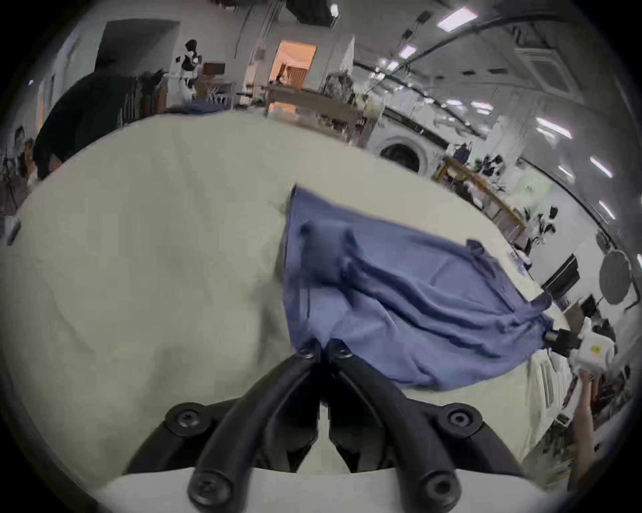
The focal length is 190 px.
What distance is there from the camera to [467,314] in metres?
0.20

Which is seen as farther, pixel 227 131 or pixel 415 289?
pixel 227 131

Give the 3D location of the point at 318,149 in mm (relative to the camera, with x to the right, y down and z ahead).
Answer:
(-8, -343, 547)

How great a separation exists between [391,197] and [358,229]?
27.6 cm

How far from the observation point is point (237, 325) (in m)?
0.15

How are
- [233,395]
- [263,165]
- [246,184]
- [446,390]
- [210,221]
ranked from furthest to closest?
[263,165] → [246,184] → [210,221] → [446,390] → [233,395]

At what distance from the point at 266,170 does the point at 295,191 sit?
0.336ft

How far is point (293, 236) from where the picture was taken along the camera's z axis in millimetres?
232

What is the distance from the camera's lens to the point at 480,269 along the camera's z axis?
308 millimetres

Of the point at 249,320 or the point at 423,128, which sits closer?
the point at 249,320

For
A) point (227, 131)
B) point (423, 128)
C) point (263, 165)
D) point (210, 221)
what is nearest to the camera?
point (210, 221)

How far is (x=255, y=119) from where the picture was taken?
65.1 centimetres

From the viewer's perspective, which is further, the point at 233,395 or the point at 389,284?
the point at 389,284

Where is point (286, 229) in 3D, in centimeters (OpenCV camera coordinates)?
(-4.5, -3.5, 24.2)

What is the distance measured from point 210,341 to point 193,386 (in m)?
0.04

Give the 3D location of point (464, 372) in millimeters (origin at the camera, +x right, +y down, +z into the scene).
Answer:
(166, 134, 153)

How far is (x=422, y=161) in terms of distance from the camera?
1243 millimetres

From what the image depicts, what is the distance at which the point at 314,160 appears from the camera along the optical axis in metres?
0.46

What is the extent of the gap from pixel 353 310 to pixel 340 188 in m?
0.29

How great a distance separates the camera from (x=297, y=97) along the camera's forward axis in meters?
1.07

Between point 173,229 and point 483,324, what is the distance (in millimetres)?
430

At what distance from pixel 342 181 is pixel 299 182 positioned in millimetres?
119

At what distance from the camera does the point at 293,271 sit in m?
0.20
